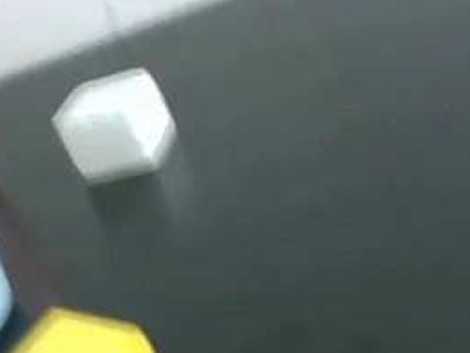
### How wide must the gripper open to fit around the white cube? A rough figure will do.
Around 41mm across.

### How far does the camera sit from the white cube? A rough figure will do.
402mm.

